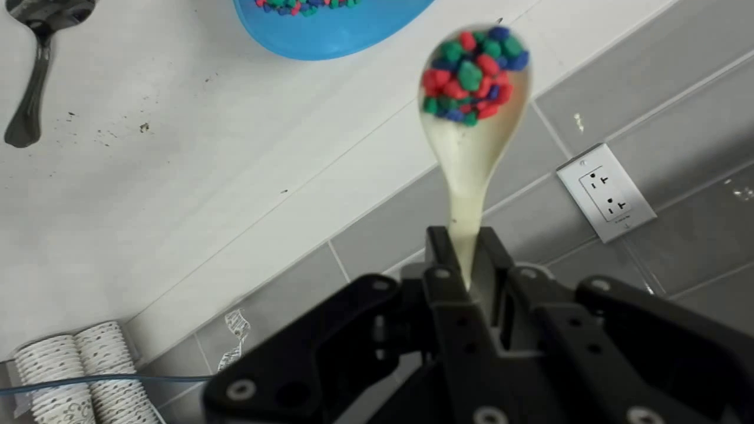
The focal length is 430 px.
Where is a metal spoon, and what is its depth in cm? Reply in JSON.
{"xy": [35, 85], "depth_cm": 30.5}
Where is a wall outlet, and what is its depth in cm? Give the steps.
Position in the image: (607, 194)
Opposite edges: (579, 155), (630, 230)
Span in pixels = √((630 − 579)² + (230 − 155)²) = 91 px
Actual span ≈ 11.3 cm
Depth = focal length × actual span ÷ span in pixels = 430 × 11.3 ÷ 91 = 53.4 cm
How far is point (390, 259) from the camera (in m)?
0.697
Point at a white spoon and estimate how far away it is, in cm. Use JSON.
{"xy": [468, 159], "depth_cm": 15.0}
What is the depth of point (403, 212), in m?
0.683
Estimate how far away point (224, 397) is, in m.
0.080
